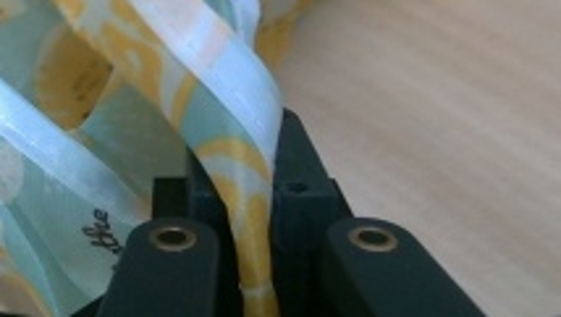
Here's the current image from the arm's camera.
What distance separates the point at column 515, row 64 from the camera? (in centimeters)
16.4
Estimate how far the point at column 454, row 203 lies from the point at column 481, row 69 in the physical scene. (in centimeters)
4.0
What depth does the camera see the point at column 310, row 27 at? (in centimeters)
15.8
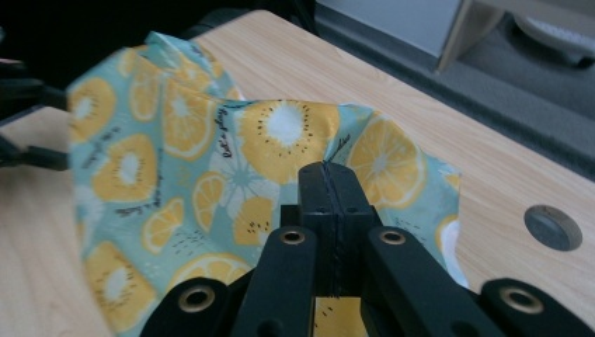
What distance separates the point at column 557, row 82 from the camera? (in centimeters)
133.4
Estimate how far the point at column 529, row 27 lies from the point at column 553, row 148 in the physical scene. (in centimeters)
66.6
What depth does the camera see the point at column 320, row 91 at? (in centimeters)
42.3
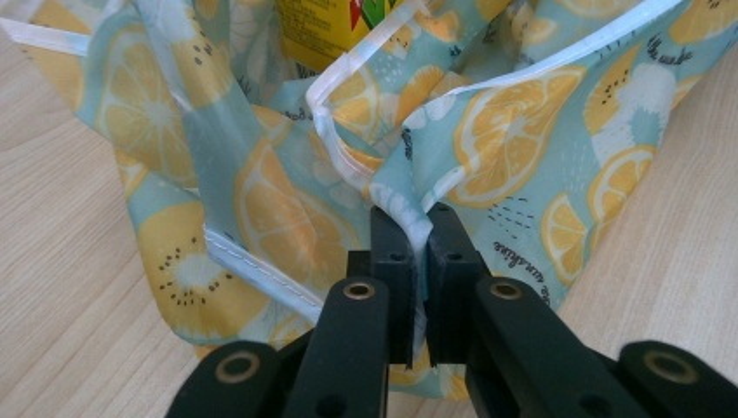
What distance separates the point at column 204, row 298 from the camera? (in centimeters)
12.5
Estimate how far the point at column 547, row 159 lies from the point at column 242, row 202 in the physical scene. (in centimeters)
10.3
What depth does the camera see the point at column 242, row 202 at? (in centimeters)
10.5
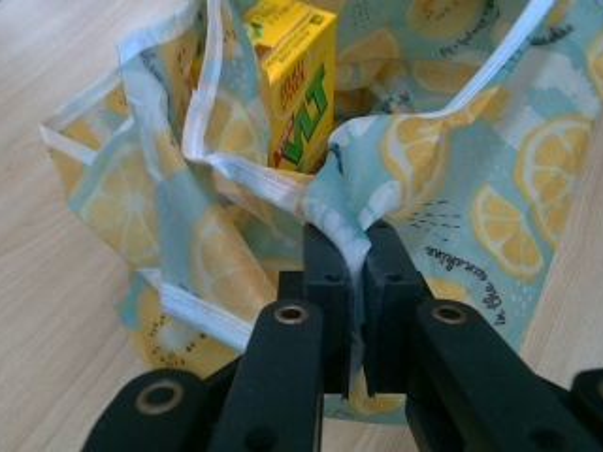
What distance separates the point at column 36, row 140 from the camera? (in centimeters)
30.7
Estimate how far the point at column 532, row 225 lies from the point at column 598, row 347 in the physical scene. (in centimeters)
13.8
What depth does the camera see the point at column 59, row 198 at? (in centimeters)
27.9
